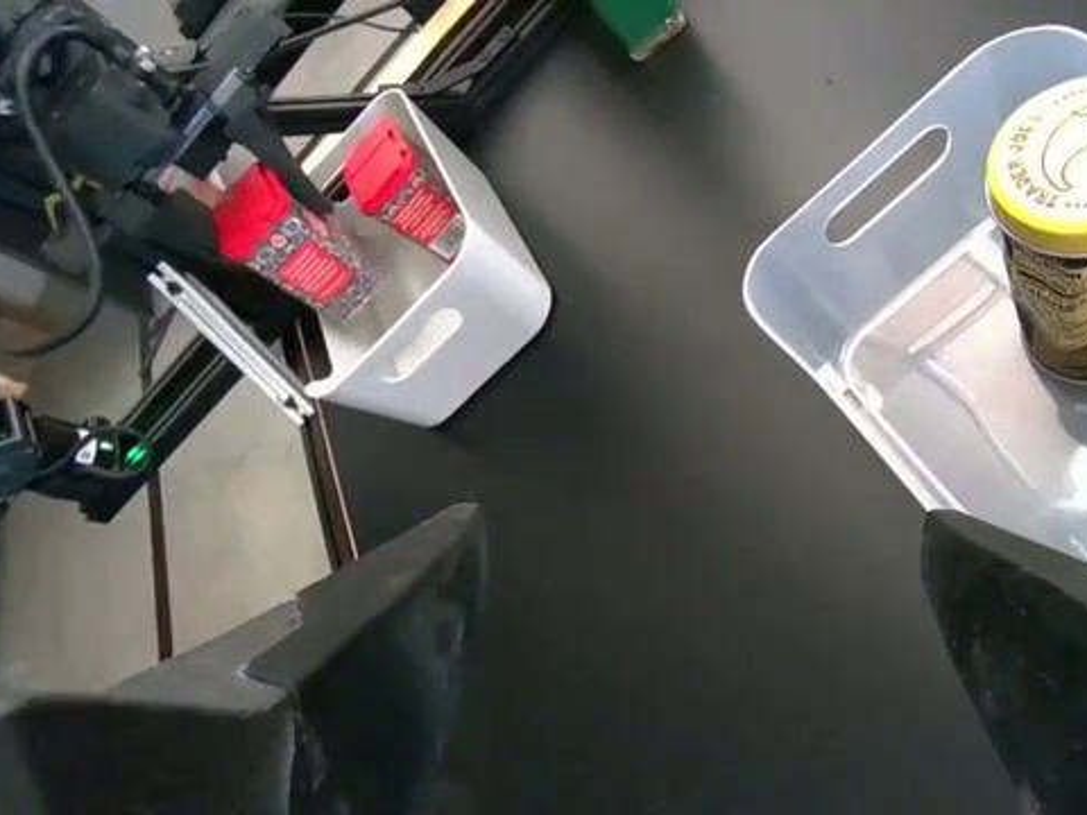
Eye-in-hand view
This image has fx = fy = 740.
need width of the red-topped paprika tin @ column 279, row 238 Something like 46 mm.
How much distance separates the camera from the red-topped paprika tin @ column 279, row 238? That's 408 mm.
